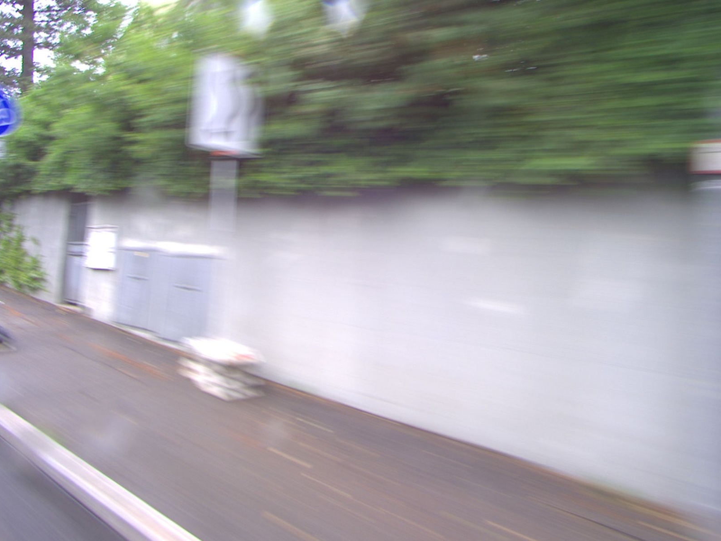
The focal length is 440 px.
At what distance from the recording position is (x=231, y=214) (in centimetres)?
586

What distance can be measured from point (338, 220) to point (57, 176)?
6.52 m

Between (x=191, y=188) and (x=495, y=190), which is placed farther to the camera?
(x=191, y=188)

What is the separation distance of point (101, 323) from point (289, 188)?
15.8 ft

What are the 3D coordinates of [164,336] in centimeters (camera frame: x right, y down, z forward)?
(-282, 93, 643)

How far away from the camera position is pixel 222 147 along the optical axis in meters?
4.91

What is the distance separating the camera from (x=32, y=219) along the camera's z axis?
1014 centimetres

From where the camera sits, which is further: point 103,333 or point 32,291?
point 32,291

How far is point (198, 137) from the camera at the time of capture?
4.69 m

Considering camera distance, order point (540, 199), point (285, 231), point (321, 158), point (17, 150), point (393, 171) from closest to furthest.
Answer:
point (540, 199)
point (393, 171)
point (321, 158)
point (285, 231)
point (17, 150)

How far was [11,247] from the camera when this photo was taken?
1082 centimetres

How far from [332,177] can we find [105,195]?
497 centimetres

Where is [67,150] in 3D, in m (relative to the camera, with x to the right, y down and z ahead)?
(-4.49, -1.76, 6.90)

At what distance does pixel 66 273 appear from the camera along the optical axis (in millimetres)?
8994

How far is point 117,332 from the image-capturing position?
6.99 meters

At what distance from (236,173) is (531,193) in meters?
3.41

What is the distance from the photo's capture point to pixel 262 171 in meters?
5.12

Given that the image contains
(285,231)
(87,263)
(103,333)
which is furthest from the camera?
(87,263)

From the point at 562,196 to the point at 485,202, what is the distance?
0.63 meters

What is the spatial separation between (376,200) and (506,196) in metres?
1.36

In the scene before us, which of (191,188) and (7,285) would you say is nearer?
(191,188)

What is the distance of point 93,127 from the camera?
6.71 meters

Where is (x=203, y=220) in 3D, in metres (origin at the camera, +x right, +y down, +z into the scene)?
(-2.15, -0.66, 6.15)
